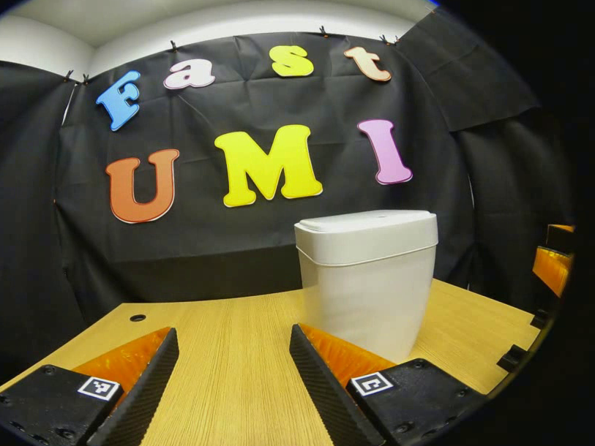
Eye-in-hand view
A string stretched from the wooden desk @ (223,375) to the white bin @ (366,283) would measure 11.4 inches.
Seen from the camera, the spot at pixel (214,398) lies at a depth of 9.4 inches.
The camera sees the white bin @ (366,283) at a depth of 10.6 inches.
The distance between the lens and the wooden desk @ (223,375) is 11.9 inches.
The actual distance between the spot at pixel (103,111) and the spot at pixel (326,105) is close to 34.8 inches.
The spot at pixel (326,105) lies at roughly 31.6 inches from the camera.
